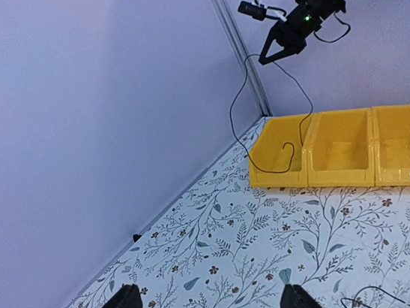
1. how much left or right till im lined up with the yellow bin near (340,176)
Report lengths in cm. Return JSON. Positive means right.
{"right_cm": 22.0}
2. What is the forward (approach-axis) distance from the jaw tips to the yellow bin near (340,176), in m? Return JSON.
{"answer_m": 0.292}
